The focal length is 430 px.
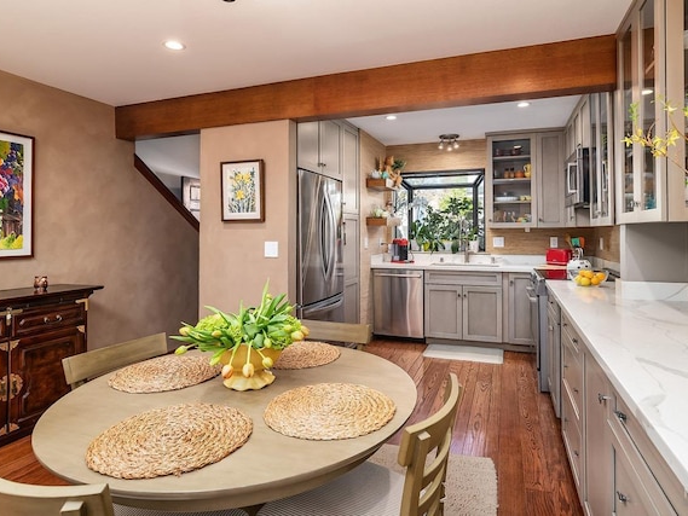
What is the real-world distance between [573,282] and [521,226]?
186 cm

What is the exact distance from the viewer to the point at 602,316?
6.54 ft

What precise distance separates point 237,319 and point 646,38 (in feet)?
7.34

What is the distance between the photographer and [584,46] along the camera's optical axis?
2558 millimetres

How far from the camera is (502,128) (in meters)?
4.91

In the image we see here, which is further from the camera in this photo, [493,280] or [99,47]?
[493,280]

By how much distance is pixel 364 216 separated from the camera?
16.8ft

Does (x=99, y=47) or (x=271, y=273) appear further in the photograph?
(x=271, y=273)

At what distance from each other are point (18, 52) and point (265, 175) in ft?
5.54

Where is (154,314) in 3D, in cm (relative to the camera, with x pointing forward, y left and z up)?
(425, 186, -56)

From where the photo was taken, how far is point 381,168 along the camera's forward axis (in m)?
5.51

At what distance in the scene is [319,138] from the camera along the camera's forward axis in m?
3.93

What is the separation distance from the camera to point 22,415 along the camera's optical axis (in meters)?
2.73

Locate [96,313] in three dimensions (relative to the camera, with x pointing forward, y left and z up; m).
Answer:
(3.64, 2.08, -0.47)

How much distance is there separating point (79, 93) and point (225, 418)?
3356 mm

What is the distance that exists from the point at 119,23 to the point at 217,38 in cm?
51

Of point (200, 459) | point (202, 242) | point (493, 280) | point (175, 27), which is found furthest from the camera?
point (493, 280)

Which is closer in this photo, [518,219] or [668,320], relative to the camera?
[668,320]

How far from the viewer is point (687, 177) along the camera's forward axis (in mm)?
1793

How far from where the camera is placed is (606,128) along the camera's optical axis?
2866 mm

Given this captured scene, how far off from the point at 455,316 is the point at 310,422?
3.96 meters

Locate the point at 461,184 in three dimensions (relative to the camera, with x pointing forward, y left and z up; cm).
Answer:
(573, -157, 99)

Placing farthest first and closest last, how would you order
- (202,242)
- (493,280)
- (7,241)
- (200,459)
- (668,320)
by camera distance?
(493,280) > (202,242) > (7,241) > (668,320) > (200,459)
